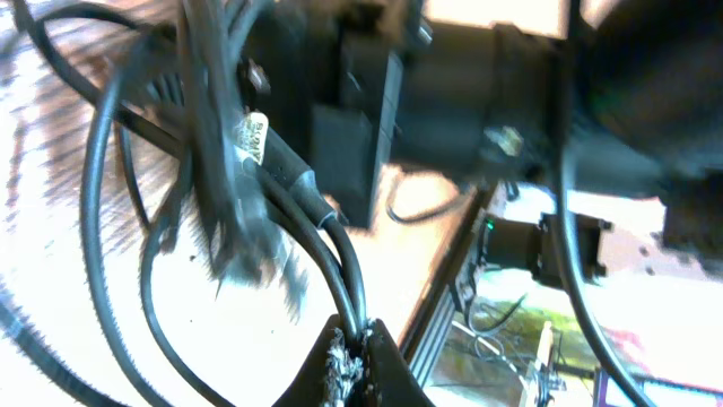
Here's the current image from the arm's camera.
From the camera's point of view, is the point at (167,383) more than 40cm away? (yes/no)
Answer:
No
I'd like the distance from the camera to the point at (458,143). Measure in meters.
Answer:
About 0.120m from the camera.
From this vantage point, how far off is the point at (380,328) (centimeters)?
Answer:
I'd estimate 8.4cm.
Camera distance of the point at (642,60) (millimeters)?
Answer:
Maybe 91mm.
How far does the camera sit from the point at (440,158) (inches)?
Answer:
Maybe 5.0in.
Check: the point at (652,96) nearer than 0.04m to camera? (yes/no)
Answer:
No
